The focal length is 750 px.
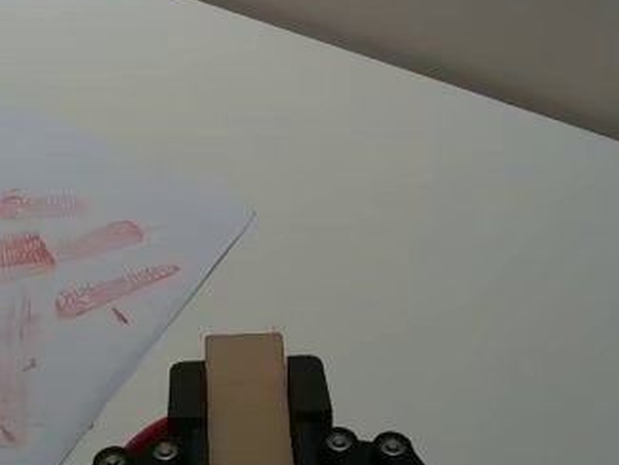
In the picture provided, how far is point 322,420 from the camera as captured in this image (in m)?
0.153

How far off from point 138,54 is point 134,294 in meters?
0.133

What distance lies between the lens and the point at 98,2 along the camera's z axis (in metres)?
0.351

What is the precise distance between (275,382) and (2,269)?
0.123 m

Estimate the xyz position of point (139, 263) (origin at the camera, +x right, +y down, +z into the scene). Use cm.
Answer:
(-5.7, 1.1, 24.9)

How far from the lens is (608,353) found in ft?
0.847

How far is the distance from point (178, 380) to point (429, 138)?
7.40 inches

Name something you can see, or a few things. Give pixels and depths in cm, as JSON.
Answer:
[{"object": "stamp", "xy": [248, 435], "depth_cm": 15.0}]

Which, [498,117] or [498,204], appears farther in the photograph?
[498,117]

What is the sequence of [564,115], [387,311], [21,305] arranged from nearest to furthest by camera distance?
1. [21,305]
2. [387,311]
3. [564,115]

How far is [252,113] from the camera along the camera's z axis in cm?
30.9

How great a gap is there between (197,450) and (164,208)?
13.3 centimetres

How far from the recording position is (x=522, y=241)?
0.936 feet

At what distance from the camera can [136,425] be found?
0.210 metres

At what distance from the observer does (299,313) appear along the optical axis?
24.7cm

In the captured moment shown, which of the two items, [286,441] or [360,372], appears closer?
[286,441]

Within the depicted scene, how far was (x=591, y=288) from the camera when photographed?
27.5 cm

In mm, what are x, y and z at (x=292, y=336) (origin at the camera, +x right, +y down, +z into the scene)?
(-6, 33, 241)
